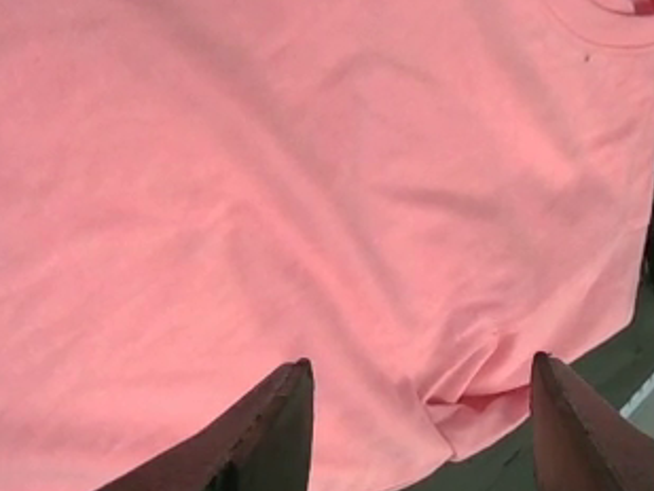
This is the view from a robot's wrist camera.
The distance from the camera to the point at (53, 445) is 28 centimeters.
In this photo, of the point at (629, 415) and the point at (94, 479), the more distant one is the point at (629, 415).
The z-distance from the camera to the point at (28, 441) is 28 centimeters.
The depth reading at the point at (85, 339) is 28 centimeters.
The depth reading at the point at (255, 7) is 27 centimeters.
